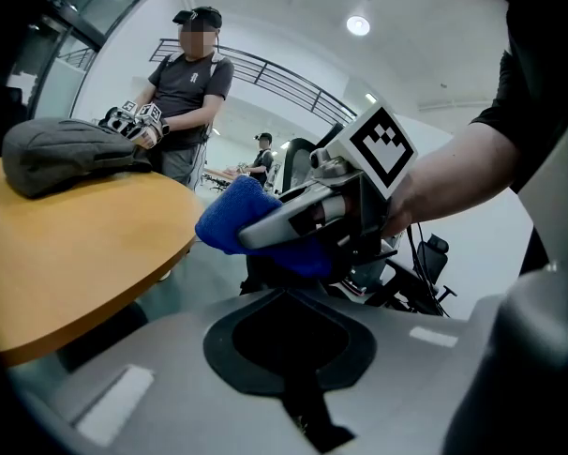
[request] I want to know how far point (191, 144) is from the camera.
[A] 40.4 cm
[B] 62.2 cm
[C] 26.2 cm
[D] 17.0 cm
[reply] [B] 62.2 cm
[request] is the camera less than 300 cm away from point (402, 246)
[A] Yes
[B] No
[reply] [A] Yes
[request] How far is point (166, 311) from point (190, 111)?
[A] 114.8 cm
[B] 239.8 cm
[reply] [A] 114.8 cm
